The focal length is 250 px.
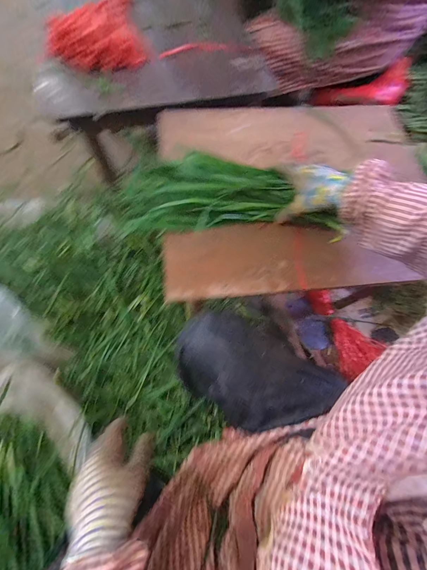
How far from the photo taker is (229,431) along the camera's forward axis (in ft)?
1.315

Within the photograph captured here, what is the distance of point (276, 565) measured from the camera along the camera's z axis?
0.192 meters

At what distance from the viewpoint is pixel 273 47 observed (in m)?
0.709

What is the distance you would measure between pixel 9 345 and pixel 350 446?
0.771m

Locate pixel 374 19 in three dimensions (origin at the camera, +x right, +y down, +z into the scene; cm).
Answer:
(41.6, -68.5, 63.7)

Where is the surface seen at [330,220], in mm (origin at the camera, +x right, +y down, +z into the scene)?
(218, -120, 459)

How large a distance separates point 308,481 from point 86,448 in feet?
1.838

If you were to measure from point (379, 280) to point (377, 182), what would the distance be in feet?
0.629

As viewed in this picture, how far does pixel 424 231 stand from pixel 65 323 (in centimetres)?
80.9

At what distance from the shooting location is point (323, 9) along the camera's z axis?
2.125 ft

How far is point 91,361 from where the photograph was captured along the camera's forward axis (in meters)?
0.695

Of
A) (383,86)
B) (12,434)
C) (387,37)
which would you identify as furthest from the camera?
(383,86)

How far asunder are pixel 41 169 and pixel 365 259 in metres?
1.137

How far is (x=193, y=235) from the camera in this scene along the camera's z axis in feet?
1.555

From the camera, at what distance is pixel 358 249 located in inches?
18.90

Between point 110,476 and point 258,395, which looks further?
point 258,395

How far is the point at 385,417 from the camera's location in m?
0.224

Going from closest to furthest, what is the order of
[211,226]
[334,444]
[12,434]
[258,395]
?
[334,444] → [258,395] → [211,226] → [12,434]

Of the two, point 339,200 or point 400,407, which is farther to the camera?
point 339,200

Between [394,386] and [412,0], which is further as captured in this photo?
[412,0]

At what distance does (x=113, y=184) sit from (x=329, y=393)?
0.903m

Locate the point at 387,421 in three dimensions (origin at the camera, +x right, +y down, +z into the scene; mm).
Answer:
(157, 123, 223)

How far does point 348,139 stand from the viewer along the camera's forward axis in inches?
23.24
